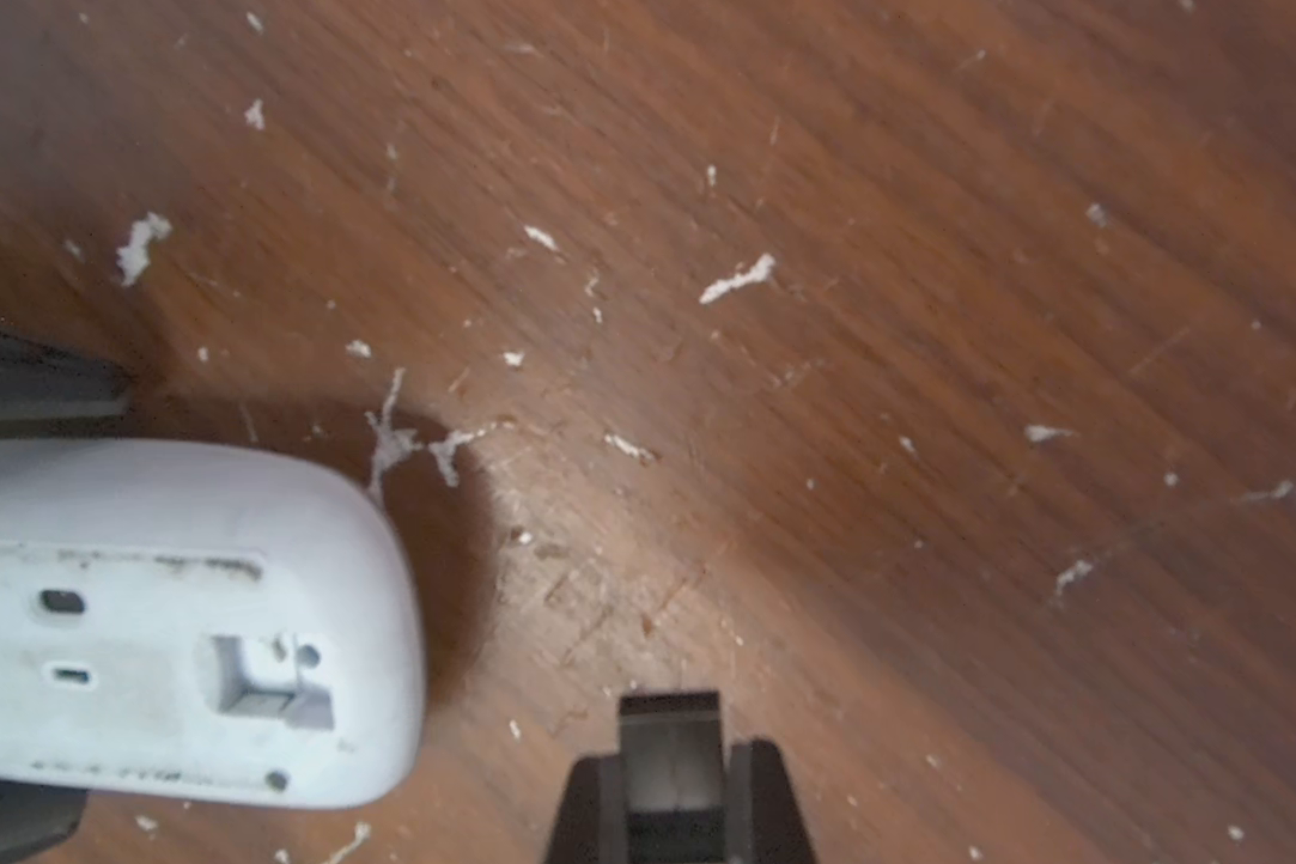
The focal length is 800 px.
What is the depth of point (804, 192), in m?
0.12
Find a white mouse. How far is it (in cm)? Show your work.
Position in the image: (96, 625)
Edge pixels: (85, 788), (120, 439)
Size in pixels = sqrt((120 - 85)^2 + (788 - 439)^2) = 351 px
True size: about 5.5 cm
Depth = focal length * true size / size in pixels = 800 * 5.5 / 351 = 12.5 cm
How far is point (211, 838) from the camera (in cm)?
16.1
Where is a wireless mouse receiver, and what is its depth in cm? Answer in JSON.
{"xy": [667, 737], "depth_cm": 8.6}
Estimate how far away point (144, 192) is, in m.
0.14
